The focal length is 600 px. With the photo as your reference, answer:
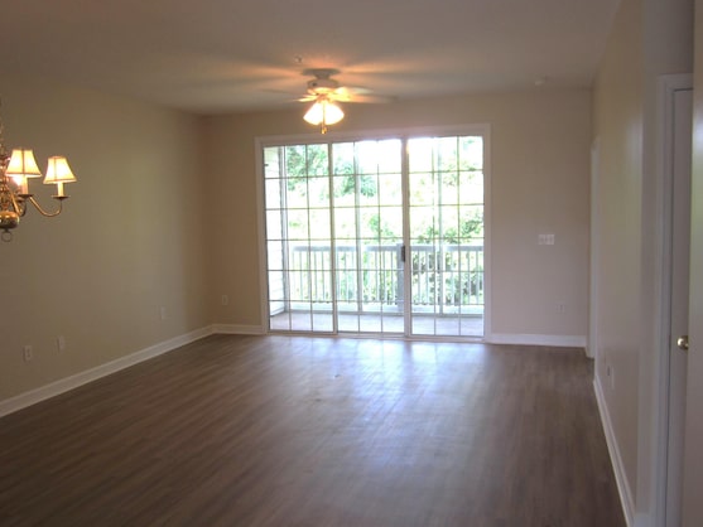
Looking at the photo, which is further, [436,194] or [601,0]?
[436,194]

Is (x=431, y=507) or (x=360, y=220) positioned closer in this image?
(x=431, y=507)

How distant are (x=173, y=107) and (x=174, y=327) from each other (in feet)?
8.32

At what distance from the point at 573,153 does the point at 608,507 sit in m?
4.28

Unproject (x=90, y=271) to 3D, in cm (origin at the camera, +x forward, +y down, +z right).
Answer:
(561, 8, -248)

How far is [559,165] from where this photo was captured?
6456mm

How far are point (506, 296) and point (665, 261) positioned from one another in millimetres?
4129

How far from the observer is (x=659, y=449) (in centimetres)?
270

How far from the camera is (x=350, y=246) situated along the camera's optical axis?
7318mm

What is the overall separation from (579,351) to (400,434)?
3.08 m

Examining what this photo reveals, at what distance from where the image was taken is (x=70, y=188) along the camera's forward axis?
5.38 m

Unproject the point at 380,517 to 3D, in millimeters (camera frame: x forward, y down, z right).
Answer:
(2969, 1277, 145)

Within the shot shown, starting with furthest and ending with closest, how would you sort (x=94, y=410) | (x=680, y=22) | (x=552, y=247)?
(x=552, y=247), (x=94, y=410), (x=680, y=22)

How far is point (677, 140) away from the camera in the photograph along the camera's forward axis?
259cm

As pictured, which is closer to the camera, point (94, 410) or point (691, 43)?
point (691, 43)

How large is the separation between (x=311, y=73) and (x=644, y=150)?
326 centimetres

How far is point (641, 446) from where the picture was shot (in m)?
2.73

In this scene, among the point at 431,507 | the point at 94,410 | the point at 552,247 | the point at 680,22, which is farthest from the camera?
the point at 552,247

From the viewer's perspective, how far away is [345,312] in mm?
7497

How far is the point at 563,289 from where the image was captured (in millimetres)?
6529

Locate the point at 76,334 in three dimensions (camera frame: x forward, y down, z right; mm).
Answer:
(5422, 655, -2527)

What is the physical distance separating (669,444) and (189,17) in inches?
138

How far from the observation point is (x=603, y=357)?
443 centimetres
